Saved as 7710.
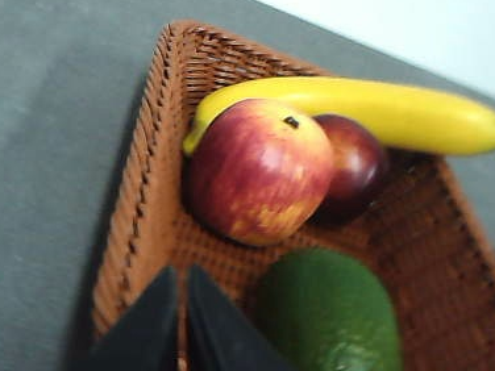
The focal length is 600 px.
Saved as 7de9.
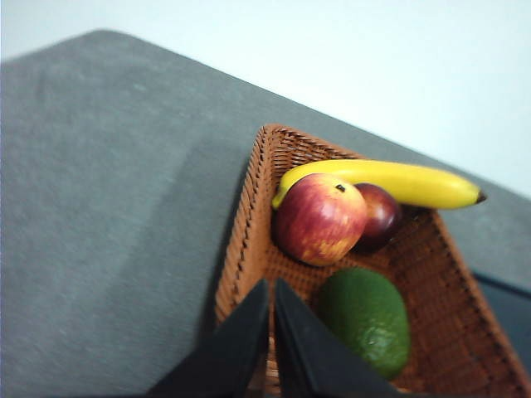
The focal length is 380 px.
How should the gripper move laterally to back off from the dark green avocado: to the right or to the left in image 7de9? left
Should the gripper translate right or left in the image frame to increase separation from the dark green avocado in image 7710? left
